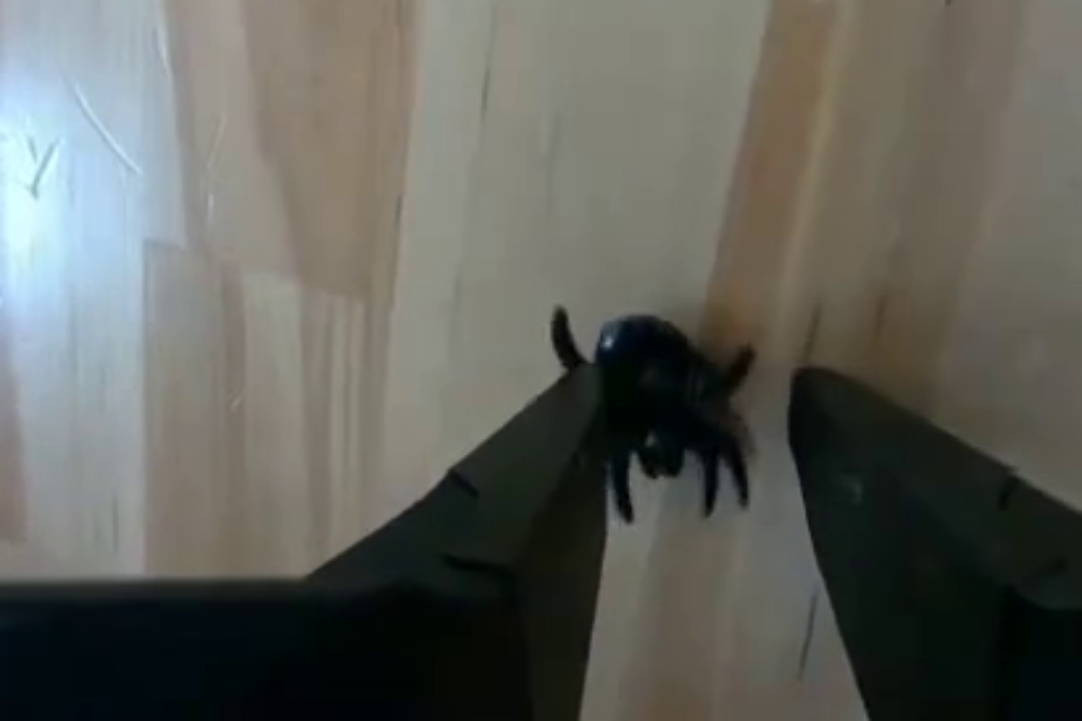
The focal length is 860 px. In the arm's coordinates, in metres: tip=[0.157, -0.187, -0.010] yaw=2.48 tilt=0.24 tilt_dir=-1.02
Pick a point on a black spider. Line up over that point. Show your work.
Black spider: at (664, 393)
Spot straight below the gripper: (707, 403)
Gap right in the picture ≈ -0.005 m
Gap up in the picture ≈ 0.003 m
Picture right, in the arm's axes = (cos(yaw), sin(yaw)) = (cos(2.48), sin(2.48)) = (-0.789, 0.614)
Picture up, in the arm's axes = (-sin(yaw), cos(yaw)) = (-0.614, -0.789)
Move = gap right × picture right + gap up × picture up = -0.005 × (-0.789, 0.614) + 0.003 × (-0.614, -0.789) = (0.002, -0.005) m
Target = tip + move = (0.157, -0.187) + (0.002, -0.005) = (0.159, -0.192) m
Distance to move = √(0.002² + (-0.005)²) = 0.005 m
Lined up before moving (within 0.02 m)? 0.005 < 0.02, so yes
